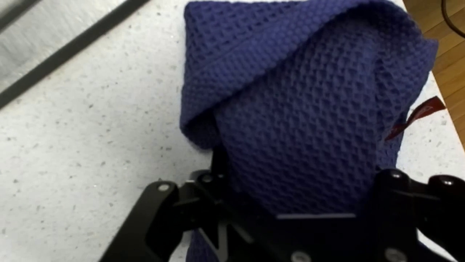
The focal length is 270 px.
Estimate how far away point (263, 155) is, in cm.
12.4
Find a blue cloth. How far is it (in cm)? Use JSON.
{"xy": [307, 69], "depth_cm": 11.9}
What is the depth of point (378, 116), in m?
0.122
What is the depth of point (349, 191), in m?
0.119
